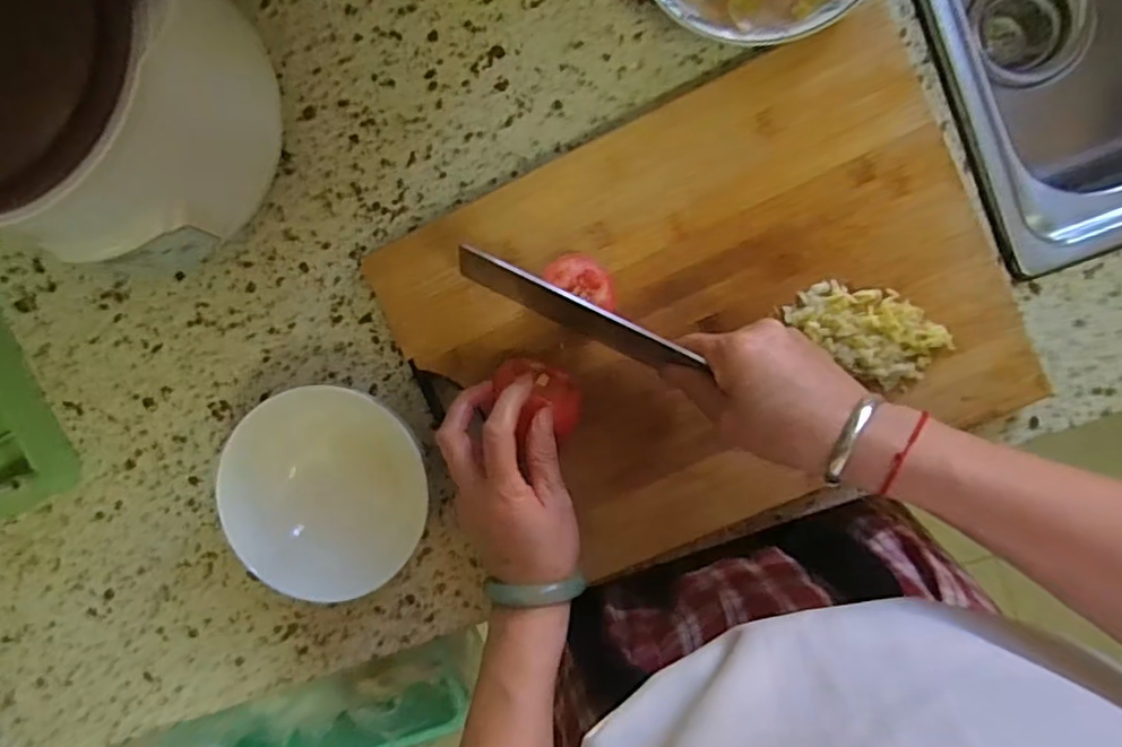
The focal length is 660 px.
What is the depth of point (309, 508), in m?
0.467
